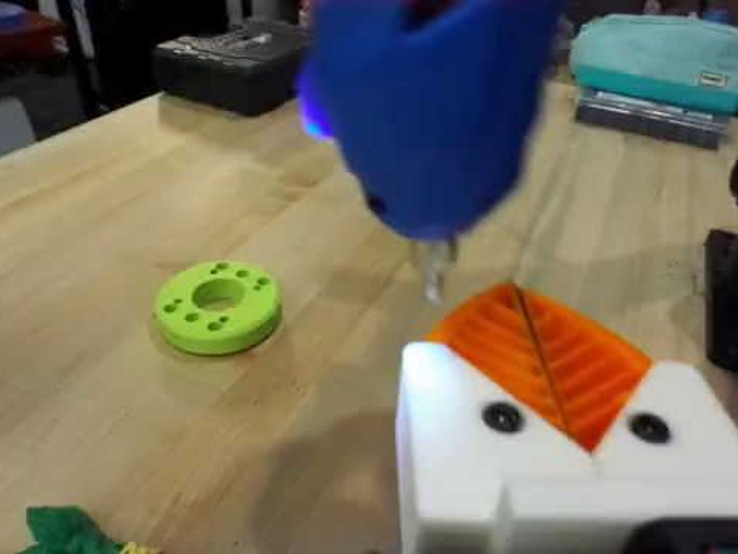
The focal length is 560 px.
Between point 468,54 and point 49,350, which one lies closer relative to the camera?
point 468,54

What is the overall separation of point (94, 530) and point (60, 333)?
0.177 meters

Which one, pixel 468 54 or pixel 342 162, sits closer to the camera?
pixel 468 54

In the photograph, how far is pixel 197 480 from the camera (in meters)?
0.312

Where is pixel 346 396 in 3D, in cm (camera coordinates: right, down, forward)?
(-1.4, 7.8, 36.4)

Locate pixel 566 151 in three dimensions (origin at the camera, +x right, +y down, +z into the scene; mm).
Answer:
(244, -155, 689)

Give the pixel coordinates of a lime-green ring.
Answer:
(217,305)

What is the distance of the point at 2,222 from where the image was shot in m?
0.507

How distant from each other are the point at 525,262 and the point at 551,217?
0.297 ft

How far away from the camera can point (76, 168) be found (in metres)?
0.593

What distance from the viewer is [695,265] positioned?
19.84 inches

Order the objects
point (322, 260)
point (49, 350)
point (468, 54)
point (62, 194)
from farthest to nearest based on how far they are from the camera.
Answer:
1. point (62, 194)
2. point (322, 260)
3. point (49, 350)
4. point (468, 54)

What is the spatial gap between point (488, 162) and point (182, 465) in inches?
11.28

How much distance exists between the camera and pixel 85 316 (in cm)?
41.5

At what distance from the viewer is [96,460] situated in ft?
1.047

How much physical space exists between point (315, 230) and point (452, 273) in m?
0.135

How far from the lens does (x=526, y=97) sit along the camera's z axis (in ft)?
0.292

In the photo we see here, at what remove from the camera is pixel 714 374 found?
397 millimetres
